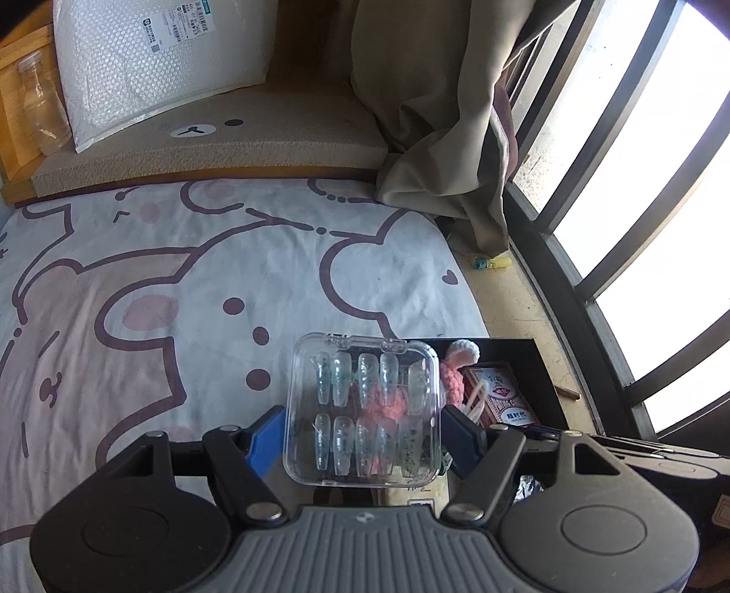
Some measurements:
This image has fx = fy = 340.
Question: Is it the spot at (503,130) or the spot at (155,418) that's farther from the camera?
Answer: The spot at (503,130).

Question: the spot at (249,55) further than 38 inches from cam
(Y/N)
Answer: N.

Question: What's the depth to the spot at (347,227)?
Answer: 16.3 inches.

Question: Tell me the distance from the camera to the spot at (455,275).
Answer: 16.7 inches.

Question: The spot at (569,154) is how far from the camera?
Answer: 15.6 inches.

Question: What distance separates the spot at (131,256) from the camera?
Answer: 12.4 inches.

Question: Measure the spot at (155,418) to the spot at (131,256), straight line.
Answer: 7.8 inches.

